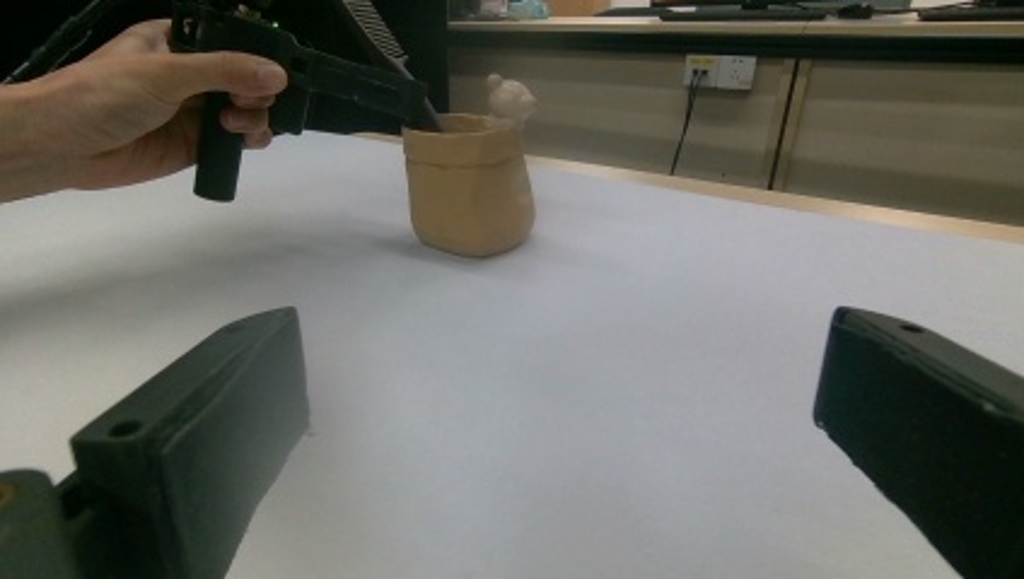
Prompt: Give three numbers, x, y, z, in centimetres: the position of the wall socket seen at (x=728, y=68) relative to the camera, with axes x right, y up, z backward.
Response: [54.3, 55.2, -130.8]

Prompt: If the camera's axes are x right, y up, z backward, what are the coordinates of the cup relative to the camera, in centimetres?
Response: [-2.4, 5.8, -31.6]

